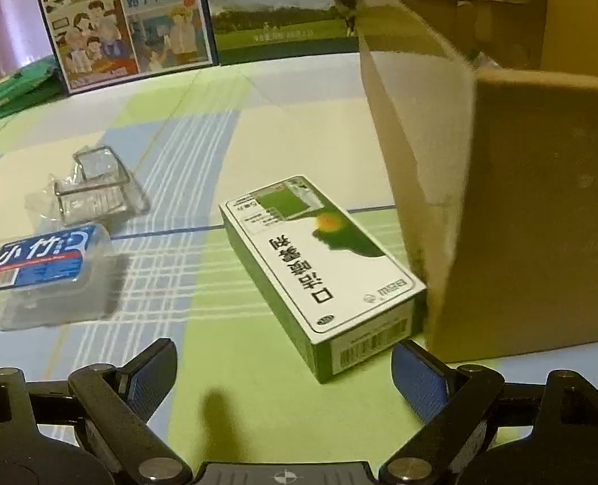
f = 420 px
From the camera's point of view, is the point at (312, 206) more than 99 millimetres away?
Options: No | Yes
Yes
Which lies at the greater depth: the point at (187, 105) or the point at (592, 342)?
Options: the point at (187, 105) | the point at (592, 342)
the point at (187, 105)
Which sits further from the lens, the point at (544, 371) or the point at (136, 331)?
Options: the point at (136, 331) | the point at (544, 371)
the point at (136, 331)
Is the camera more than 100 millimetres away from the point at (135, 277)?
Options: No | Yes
Yes
